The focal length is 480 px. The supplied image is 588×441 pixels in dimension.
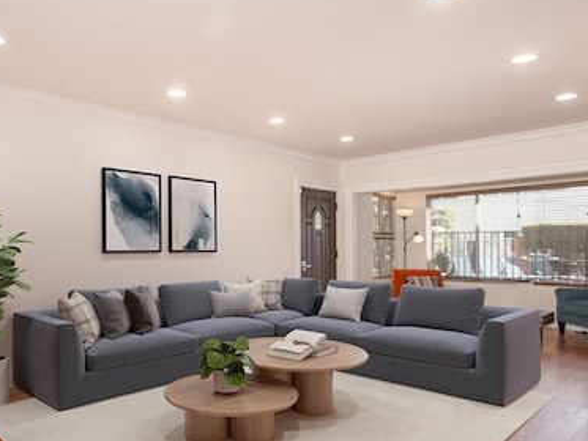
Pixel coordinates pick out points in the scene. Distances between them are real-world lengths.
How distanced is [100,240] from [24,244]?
2.34 feet

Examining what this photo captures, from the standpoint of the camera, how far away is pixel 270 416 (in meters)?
2.76

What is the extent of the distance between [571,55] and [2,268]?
4.22m

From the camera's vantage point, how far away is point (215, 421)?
2697 mm

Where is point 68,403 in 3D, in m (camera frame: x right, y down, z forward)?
(-1.58, 1.29, 3.09)

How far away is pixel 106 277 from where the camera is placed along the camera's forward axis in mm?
4348

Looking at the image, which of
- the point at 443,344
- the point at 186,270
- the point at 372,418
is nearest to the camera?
the point at 372,418

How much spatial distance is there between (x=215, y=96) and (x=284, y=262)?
2826mm

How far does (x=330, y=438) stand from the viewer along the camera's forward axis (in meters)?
2.90

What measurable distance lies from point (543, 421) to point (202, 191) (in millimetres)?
3674

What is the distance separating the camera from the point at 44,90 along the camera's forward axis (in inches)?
151

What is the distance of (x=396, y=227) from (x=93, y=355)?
7.09 meters

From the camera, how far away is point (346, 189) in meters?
7.39

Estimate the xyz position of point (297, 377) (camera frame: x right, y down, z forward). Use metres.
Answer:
(0.01, 1.12, 3.41)

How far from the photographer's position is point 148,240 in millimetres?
4724

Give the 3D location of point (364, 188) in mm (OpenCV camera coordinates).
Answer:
(965, -445, 7229)

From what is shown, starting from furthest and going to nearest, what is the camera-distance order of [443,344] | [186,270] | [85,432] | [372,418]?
[186,270] → [443,344] → [372,418] → [85,432]

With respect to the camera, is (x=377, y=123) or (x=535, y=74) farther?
(x=377, y=123)

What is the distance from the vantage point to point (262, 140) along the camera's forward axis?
19.8 ft

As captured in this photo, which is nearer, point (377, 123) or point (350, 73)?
point (350, 73)

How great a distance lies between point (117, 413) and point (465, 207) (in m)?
7.19

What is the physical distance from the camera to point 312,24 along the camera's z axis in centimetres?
296

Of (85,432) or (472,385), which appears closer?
(85,432)
